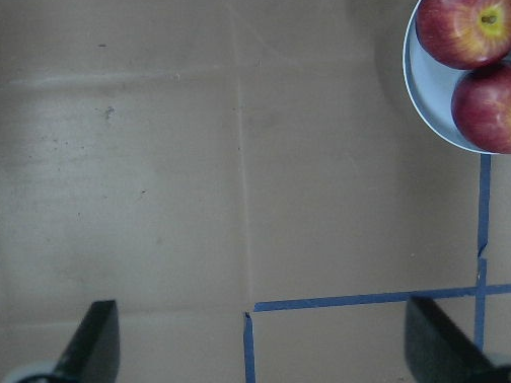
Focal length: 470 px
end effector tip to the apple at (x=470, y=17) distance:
30.0 centimetres.
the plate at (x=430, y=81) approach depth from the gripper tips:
27.3 centimetres.
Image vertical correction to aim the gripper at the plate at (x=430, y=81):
Up.
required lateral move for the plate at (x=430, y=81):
Right.
